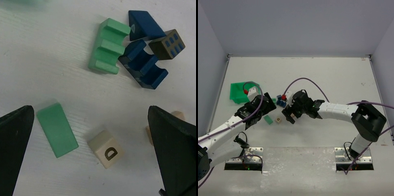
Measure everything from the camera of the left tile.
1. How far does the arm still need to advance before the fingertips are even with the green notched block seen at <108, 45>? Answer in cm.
~10.1 cm.
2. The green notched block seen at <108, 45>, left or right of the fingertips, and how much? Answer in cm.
2.0 cm to the right.
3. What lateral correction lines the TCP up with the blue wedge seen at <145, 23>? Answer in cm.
6.7 cm to the right.
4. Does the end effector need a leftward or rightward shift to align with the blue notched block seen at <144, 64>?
Right.
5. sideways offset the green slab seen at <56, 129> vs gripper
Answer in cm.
4.2 cm to the left.
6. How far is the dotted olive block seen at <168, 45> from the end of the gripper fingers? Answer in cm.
~15.9 cm.
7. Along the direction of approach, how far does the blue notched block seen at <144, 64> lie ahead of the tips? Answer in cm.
~10.0 cm.
